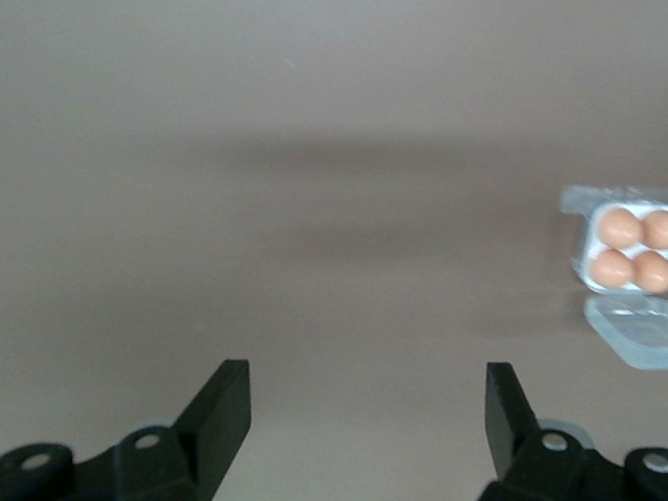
Compared with the jaws, the top egg at <620, 232> is off to the right.
To be level with the top egg at <620, 232>, the gripper must still advance 0.36 metres.
